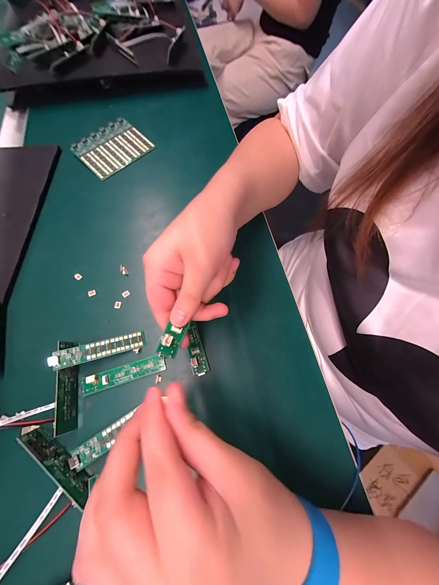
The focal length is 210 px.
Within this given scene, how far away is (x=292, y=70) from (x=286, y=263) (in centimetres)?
75.2

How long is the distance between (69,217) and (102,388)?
0.23 m

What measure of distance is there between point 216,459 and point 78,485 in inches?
5.91

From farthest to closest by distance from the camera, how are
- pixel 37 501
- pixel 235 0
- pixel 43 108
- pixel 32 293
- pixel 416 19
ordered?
pixel 235 0 > pixel 43 108 > pixel 32 293 > pixel 37 501 > pixel 416 19

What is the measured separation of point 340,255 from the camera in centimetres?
20.0

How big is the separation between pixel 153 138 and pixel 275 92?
0.69 meters

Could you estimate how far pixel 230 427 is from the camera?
0.20m

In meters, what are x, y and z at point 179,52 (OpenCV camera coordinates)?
(-0.073, -0.437, 0.380)

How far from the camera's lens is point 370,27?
6.61 inches

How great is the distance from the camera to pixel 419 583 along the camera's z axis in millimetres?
136

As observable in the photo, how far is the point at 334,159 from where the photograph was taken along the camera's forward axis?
0.24 metres

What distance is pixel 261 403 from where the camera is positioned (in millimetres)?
219

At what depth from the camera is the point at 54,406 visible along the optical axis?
0.631 feet

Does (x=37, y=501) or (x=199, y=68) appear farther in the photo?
(x=199, y=68)

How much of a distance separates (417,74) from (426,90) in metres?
0.01

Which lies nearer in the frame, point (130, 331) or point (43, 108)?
point (130, 331)

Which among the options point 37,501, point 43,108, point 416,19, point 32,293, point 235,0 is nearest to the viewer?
point 416,19

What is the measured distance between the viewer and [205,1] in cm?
92.4

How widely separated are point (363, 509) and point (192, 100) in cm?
60.0

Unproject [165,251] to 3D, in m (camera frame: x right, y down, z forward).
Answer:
(-0.040, -0.030, 0.155)

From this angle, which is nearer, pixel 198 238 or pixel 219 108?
pixel 198 238

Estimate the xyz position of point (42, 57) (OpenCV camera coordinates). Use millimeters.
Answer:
(-297, -394, 350)

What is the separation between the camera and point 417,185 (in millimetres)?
153
